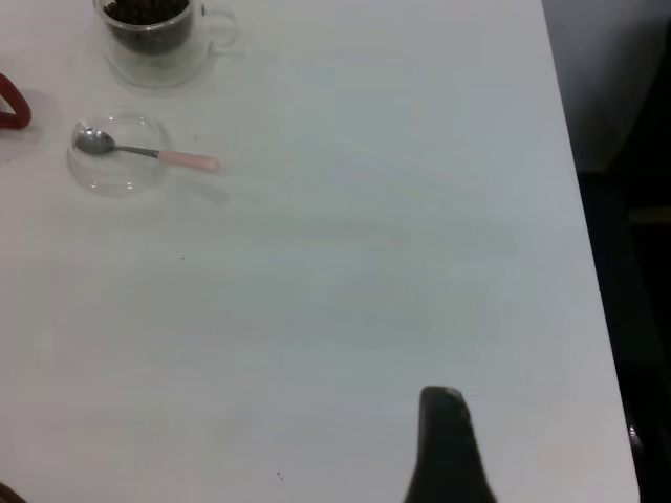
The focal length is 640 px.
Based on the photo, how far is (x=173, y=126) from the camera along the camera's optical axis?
574mm

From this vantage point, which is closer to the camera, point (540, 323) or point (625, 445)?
point (625, 445)

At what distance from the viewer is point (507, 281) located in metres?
0.519

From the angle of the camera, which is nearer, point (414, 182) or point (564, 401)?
point (564, 401)

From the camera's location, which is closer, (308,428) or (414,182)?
(308,428)

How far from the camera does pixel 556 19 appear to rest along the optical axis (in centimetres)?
85.2

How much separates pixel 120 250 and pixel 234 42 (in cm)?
24.8

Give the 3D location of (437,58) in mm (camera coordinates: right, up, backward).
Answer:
(106, 197, -633)

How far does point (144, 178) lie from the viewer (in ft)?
1.791

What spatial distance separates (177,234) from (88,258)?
0.071 metres

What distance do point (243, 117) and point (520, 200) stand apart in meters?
0.258

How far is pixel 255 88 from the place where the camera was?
0.601 m

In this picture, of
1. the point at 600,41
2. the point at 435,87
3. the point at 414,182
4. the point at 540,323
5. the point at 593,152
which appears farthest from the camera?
the point at 593,152

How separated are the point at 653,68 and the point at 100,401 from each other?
0.829 metres

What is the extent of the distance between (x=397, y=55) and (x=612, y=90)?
45.7 centimetres

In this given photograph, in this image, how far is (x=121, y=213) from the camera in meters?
0.528

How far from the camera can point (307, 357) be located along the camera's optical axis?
47.8 cm

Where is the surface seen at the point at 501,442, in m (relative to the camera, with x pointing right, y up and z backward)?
(0.122, -0.132, -0.456)

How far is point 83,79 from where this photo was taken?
59.5 cm

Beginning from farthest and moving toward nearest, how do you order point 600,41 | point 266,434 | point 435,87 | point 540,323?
1. point 600,41
2. point 435,87
3. point 540,323
4. point 266,434

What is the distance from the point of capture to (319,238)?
0.528 metres

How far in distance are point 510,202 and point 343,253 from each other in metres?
0.155

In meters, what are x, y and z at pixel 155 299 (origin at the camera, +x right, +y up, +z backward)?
(-0.135, -0.032, -0.494)
